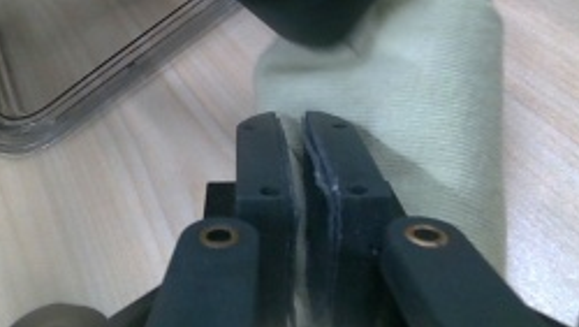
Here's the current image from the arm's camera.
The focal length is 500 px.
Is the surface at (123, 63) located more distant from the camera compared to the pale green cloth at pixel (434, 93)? Yes.
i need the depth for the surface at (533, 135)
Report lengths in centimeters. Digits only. 12.0
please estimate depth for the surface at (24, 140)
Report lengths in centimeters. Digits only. 16.7
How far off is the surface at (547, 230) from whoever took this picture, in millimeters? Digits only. 109
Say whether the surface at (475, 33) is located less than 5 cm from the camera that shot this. No.
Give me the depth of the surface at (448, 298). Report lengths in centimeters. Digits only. 6.0
